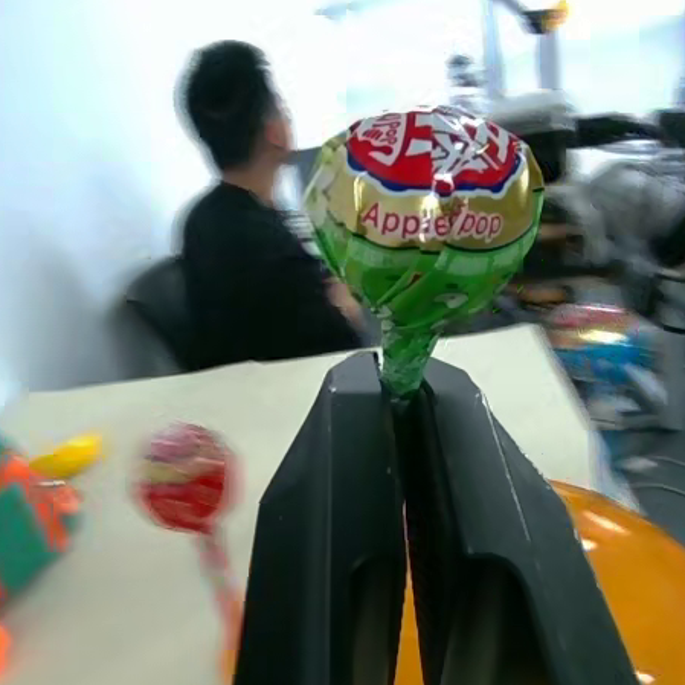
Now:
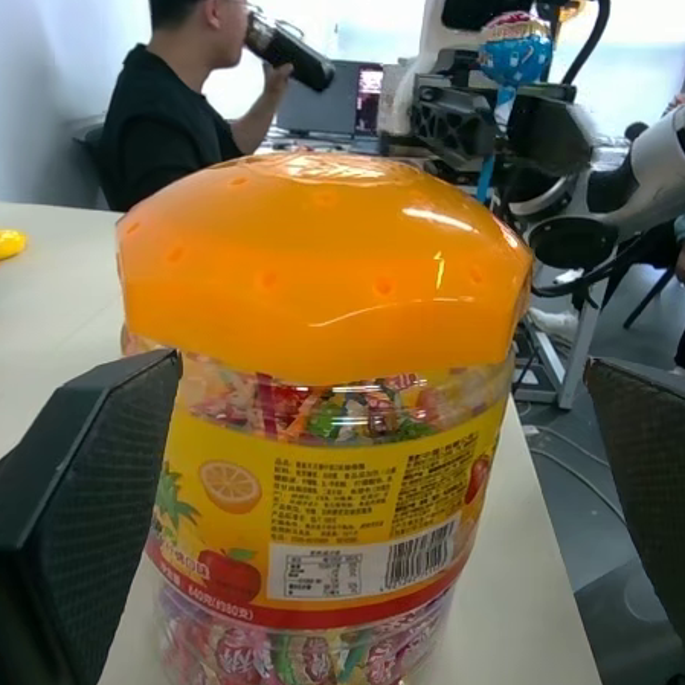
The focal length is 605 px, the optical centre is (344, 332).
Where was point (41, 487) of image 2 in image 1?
on the gripper
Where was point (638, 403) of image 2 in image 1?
on the gripper
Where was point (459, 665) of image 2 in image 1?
out of view
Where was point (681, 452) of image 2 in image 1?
on the gripper
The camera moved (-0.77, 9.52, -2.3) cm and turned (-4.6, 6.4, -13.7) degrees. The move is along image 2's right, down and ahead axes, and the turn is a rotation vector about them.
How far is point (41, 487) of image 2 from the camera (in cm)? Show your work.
Same point in image 1: it moves with the camera, so can't triangulate
Estimated depth ≈ 6.0 cm
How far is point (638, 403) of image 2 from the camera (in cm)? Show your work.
Same point in image 1: it moves with the camera, so can't triangulate
Estimated depth ≈ 8.6 cm
